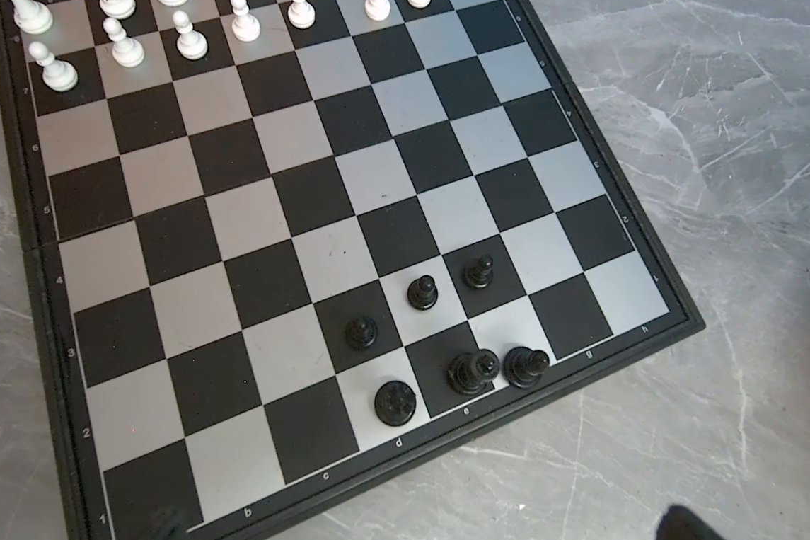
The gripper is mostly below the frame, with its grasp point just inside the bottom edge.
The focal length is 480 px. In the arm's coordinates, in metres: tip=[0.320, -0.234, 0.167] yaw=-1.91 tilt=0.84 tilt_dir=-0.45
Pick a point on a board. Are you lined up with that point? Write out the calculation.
Board: pixel (277, 217)
Going straight down, the gripper lands at: (384, 493)
Error right in the image: about -0.060 m
Error up in the image: about 0.127 m
Image right, in the arm's axes = (cos(yaw), sin(yaw)) = (cos(-1.91), sin(-1.91)) = (-0.333, -0.943)
Image up, in the arm's axes = (-sin(yaw), cos(yaw)) = (0.943, -0.333)
Move = error right * image right + error up * image up = -0.060 * (-0.333, -0.943) + 0.127 * (0.943, -0.333) = (0.140, 0.014) m
Target = tip + move = (0.320, -0.234) + (0.140, 0.014) = (0.460, -0.220) m
Length of the move = sqrt(0.140^2 + 0.014^2) = 0.141 m
Lined up (within 0.02 m)? 0.141 >= 0.02, so no
